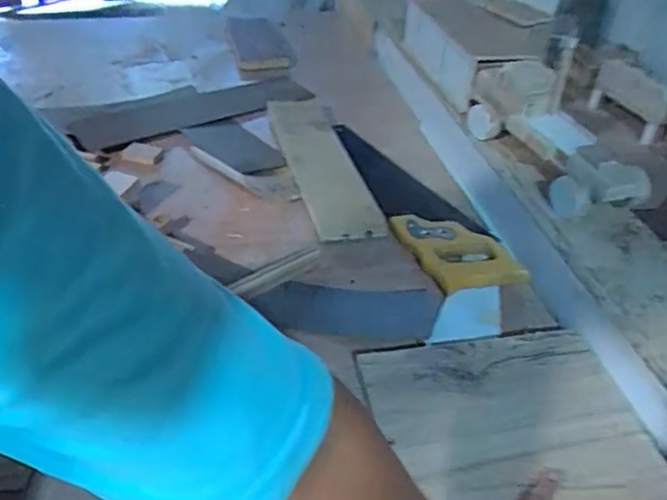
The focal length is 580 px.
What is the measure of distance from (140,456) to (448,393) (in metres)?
0.38

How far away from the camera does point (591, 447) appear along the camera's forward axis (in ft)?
1.62

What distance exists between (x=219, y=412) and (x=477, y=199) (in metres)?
0.70

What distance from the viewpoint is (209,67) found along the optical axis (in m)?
1.15

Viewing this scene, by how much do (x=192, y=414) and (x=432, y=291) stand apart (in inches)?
18.88

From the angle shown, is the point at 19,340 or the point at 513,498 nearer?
the point at 19,340

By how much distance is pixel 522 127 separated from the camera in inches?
29.05

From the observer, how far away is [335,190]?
2.518 ft

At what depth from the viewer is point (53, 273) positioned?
14.9 centimetres

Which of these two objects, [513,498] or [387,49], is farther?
[387,49]

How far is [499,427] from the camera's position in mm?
503

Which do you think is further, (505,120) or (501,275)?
(505,120)

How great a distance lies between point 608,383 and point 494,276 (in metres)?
0.16

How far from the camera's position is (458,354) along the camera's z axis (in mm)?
561

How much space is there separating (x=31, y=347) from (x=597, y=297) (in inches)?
20.88

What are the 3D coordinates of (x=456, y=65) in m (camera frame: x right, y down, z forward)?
(0.206, -0.312, 0.986)

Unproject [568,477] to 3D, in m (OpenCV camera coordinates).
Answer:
(0.185, 0.179, 0.470)

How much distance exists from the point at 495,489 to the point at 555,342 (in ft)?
0.58

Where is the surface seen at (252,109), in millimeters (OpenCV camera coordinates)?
(-137, -238, 978)

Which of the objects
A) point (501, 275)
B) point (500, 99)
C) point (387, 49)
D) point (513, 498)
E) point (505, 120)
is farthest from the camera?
point (387, 49)

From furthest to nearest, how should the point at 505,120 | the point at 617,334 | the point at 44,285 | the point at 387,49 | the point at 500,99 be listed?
the point at 387,49 > the point at 500,99 > the point at 505,120 > the point at 617,334 > the point at 44,285

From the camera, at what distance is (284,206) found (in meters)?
0.76

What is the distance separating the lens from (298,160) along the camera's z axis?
81.7 centimetres
